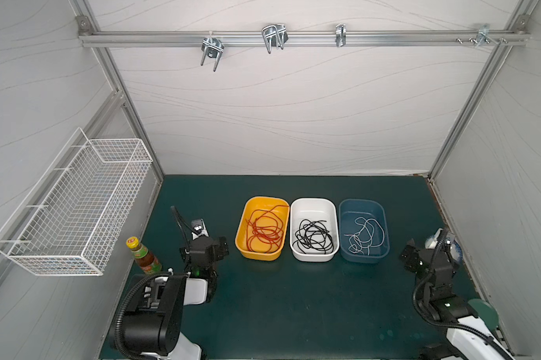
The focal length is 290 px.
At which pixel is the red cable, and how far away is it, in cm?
(266, 230), 105.6 cm
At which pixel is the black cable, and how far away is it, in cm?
(311, 234), 102.4 cm
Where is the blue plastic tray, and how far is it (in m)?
(364, 227), 1.043 m
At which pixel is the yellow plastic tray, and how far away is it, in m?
(261, 229), 1.016 m
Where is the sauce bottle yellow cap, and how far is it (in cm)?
(145, 260), 85.6 cm
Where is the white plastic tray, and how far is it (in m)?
(314, 222), 1.068 m
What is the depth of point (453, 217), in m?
1.16
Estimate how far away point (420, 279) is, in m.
0.64
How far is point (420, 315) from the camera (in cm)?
61.1
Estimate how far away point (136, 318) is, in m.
0.46
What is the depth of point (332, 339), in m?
0.81
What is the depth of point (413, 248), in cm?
75.7
